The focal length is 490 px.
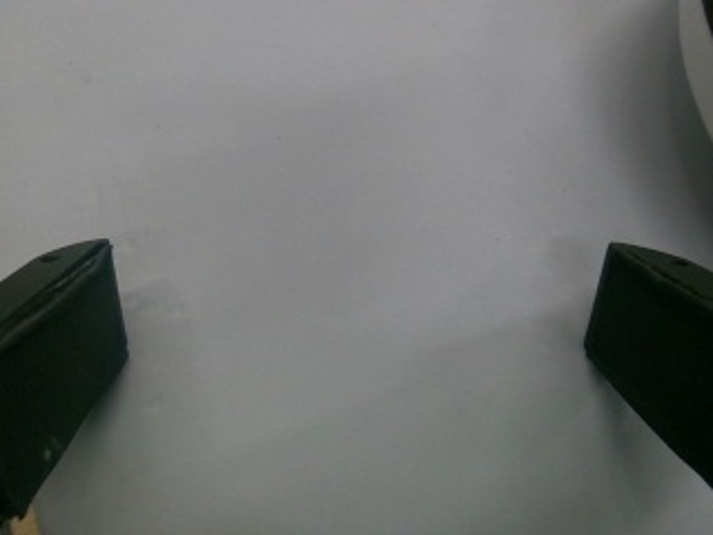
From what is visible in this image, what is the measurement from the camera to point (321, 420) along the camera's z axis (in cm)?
9.9

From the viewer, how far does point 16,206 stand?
0.365 feet

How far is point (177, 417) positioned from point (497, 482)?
0.066m

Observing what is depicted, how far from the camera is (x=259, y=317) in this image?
106 millimetres

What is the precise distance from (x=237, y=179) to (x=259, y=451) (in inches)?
2.48

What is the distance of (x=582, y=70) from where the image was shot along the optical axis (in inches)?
5.28

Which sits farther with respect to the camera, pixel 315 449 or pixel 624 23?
pixel 624 23

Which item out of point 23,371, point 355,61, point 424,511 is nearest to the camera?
point 23,371

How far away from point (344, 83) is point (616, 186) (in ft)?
0.239

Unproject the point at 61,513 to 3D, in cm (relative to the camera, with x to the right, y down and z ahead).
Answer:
(-5.6, 4.7, 8.8)

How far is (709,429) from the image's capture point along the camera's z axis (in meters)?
0.069

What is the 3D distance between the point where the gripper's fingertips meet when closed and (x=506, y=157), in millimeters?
50

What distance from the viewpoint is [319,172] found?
119 mm

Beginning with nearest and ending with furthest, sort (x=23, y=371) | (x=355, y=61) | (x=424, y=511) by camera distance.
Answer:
(x=23, y=371) → (x=424, y=511) → (x=355, y=61)

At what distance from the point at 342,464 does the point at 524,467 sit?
0.120 feet

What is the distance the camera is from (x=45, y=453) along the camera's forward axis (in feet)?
0.218

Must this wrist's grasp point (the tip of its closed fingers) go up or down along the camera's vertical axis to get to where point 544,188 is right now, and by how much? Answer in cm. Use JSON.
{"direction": "up", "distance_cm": 2.7}

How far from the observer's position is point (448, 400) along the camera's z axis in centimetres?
10.2

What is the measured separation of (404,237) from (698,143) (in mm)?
81

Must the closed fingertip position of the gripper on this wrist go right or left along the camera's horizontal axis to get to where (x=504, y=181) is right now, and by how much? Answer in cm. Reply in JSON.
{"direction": "right", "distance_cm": 3.4}

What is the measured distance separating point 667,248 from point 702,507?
0.052 meters

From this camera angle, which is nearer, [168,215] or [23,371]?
[23,371]

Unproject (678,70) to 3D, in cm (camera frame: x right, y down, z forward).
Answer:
(8.7, -5.3, 13.5)

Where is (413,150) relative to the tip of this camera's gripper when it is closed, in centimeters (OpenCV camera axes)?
(1.2, -3.7, 0.8)

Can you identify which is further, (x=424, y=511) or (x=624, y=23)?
(x=624, y=23)

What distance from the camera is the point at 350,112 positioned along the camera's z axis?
125 millimetres

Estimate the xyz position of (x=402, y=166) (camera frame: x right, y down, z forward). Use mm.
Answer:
(11, -25, 121)
